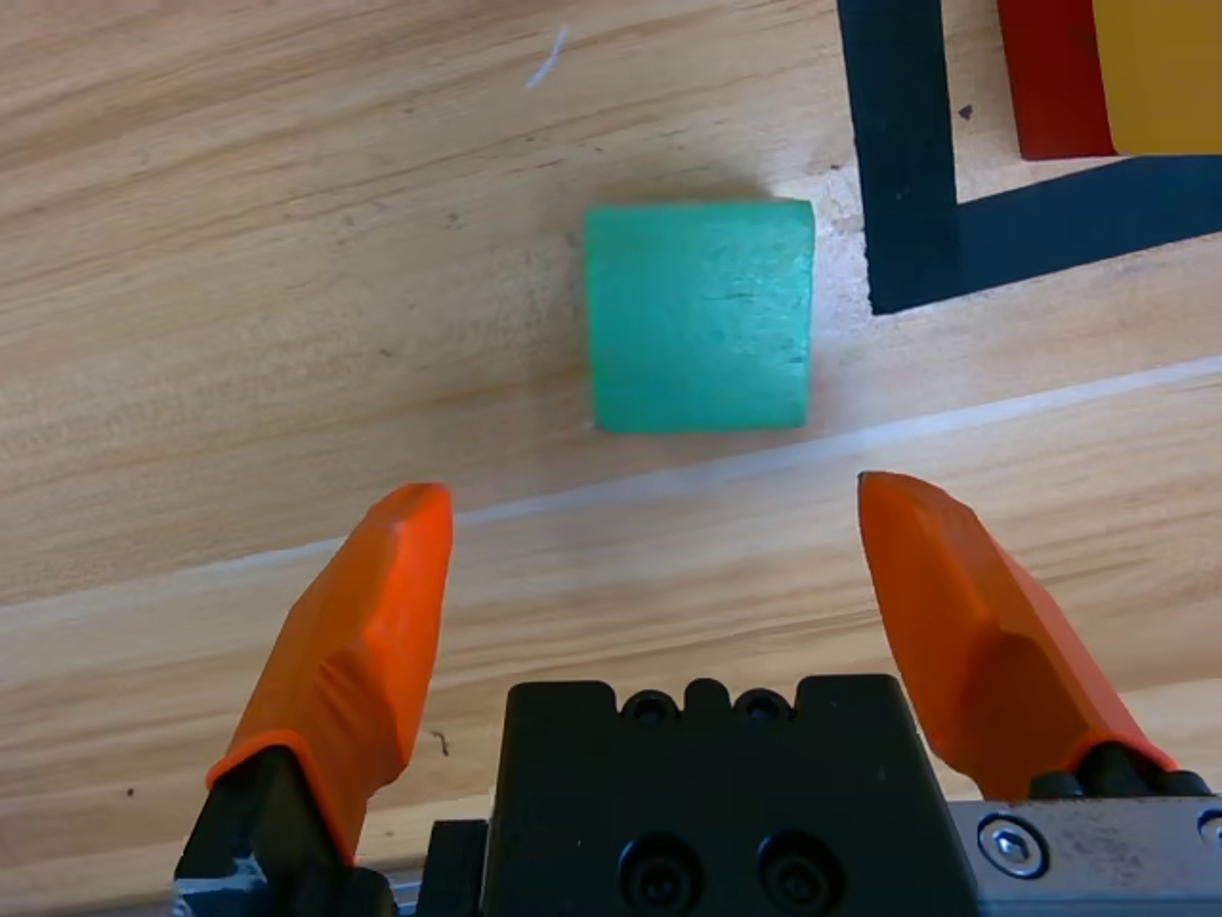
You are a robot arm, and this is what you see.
Input: Would a 0.77 in slot accommodate the teal-green cube widthwise? Reply YES or NO.
Output: NO
Input: I want to know how far the teal-green cube is from the camera.
Output: That's 5.2 in.
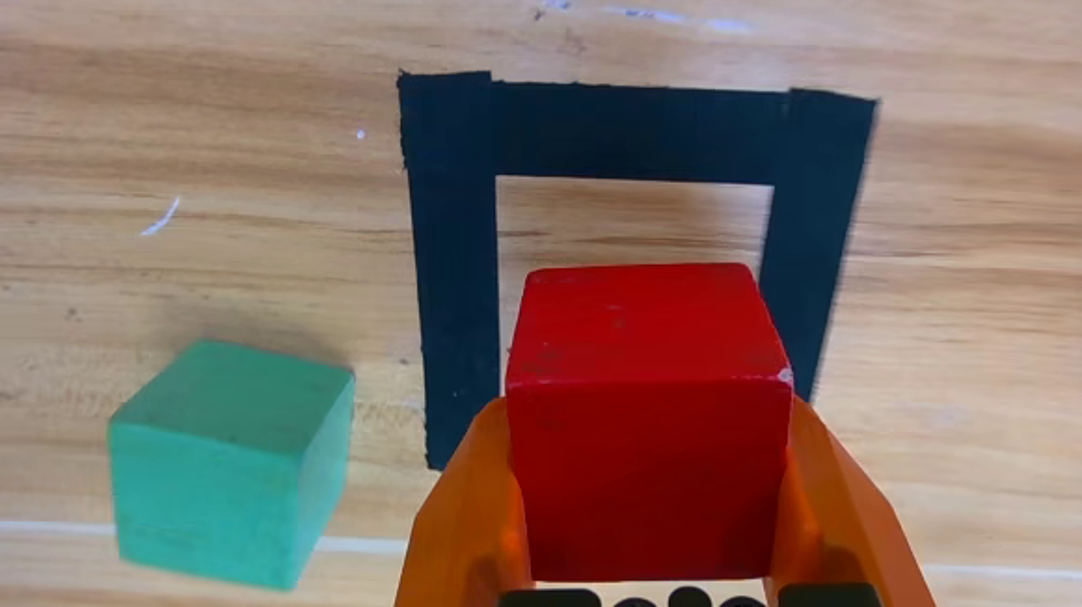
Input: Would a 1.1 in slot accommodate the red cube seen at (652, 382) widthwise? Reply YES or NO.
Output: NO
Input: I want to know how far the teal-green cube seen at (229, 447) is from the camera.
Output: That's 6.0 in.
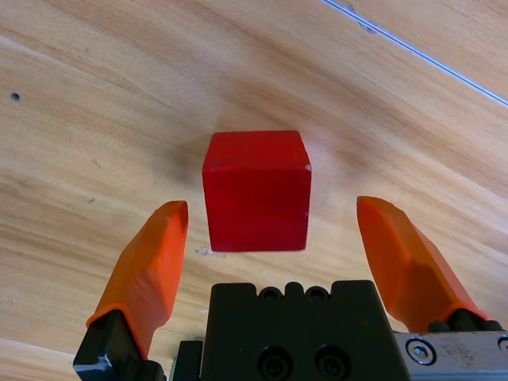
Input: I want to know how far the red cube is from the camera.
Output: That's 4.5 in.
